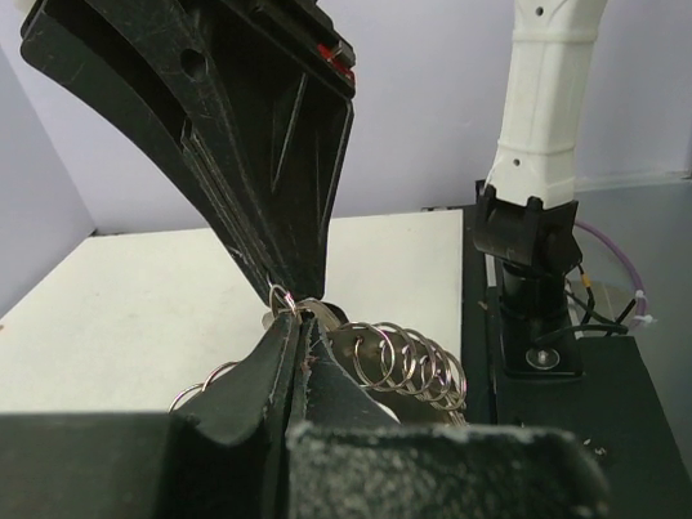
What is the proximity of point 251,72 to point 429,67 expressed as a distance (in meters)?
0.61

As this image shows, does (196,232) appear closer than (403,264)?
No

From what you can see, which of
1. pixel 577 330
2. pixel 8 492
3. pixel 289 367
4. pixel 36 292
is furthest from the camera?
pixel 36 292

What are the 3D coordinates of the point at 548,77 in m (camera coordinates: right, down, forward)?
(0.167, -0.150, 0.429)

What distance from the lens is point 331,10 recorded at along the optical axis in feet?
2.28

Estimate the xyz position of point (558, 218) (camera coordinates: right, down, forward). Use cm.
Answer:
(18.9, -3.7, 46.1)

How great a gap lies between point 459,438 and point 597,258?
2.145 ft

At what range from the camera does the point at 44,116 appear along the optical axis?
0.87 meters

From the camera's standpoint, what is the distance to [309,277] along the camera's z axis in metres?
0.17

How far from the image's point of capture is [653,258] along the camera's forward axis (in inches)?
23.58

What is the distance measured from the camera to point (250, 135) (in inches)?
6.25

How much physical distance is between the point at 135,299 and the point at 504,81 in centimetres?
61.3

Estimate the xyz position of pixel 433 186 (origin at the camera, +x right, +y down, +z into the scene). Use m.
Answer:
(0.139, -0.117, 0.823)

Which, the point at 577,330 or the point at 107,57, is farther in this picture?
the point at 577,330

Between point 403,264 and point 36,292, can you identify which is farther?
point 36,292

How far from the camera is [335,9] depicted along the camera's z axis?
69.4 cm

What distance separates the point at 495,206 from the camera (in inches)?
19.13

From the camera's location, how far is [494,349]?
0.53m

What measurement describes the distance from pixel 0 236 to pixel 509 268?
76.9 centimetres

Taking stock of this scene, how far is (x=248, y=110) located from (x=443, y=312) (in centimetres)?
47.0

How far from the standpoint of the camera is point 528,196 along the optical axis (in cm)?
45.7

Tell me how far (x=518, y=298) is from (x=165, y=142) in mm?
447

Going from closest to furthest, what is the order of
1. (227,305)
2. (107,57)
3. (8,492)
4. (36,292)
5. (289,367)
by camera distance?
(8,492), (289,367), (107,57), (227,305), (36,292)
